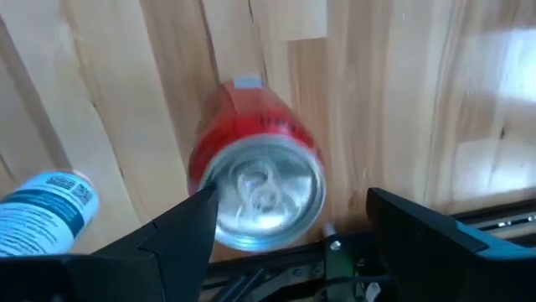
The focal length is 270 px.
sideways offset of the can at (255, 154) from fingertips	Left: 0.7 inches
Wrist camera up/down from the gripper axis toward the can at (255, 154)	Up
